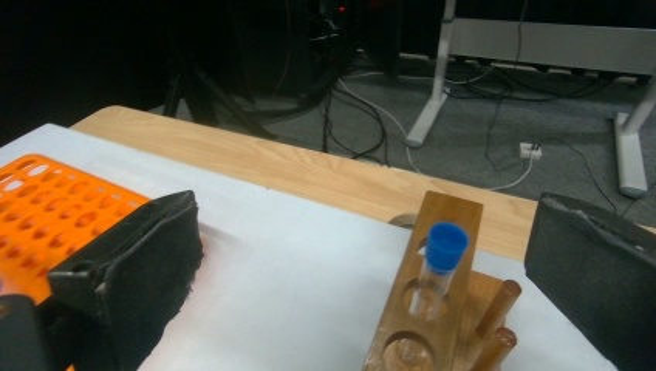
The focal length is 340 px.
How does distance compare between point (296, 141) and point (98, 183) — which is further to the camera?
point (296, 141)

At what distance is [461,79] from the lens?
5.811 feet

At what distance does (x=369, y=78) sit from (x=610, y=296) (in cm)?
195.2

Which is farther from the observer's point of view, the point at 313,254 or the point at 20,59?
the point at 20,59

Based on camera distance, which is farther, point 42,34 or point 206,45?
point 206,45

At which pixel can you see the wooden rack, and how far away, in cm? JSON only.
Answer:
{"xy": [433, 325], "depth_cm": 15.2}

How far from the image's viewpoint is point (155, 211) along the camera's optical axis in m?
0.075

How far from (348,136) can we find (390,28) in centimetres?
50.8

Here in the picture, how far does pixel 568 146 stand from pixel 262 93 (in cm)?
133.0

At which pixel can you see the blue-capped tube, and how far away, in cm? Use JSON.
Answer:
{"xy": [438, 271], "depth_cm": 14.4}

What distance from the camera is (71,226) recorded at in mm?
271

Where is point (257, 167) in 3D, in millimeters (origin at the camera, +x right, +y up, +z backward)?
(-86, 21, -416)

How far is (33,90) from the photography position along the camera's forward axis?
39.94 inches

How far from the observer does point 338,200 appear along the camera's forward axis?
1.192 ft

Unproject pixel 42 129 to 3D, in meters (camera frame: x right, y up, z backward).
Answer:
(-0.418, 0.082, -0.490)

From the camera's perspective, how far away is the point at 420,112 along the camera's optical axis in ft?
5.277

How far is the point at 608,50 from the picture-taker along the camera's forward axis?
1207 millimetres

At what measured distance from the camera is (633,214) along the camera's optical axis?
1.078 m

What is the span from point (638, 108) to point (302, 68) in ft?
4.340
